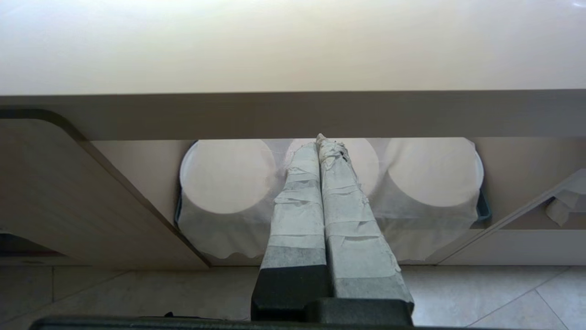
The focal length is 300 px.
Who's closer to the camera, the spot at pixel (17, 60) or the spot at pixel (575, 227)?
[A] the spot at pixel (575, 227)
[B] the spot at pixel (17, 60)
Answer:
B
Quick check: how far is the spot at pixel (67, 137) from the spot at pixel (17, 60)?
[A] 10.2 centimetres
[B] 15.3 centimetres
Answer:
A
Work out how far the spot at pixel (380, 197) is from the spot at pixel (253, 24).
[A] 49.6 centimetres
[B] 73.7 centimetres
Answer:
A
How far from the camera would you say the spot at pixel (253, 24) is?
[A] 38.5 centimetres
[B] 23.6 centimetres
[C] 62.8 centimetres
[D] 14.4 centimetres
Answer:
A
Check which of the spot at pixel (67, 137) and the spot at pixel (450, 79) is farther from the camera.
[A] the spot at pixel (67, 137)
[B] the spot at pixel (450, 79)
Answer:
A
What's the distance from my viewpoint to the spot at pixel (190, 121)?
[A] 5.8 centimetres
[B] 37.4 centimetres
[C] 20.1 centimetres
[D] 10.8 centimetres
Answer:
B
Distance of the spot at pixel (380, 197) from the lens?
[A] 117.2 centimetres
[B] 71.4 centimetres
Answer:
B
